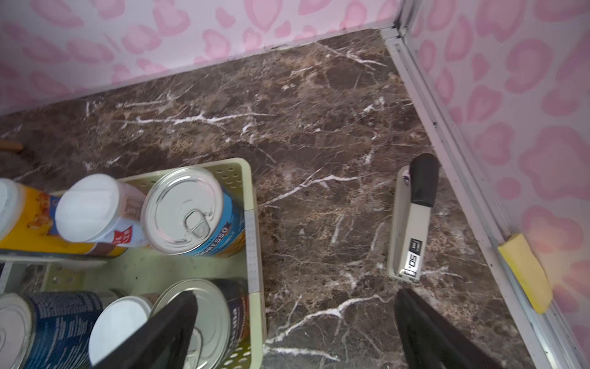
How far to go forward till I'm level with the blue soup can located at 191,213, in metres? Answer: 0.11 m
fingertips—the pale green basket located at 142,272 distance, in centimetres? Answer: 31 cm
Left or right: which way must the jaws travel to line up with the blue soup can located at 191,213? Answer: left
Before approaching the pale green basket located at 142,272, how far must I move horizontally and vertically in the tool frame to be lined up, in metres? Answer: left: 0.22 m, then down: 0.15 m
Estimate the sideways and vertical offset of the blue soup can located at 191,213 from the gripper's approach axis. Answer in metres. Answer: left: 0.10 m, then down: 0.03 m
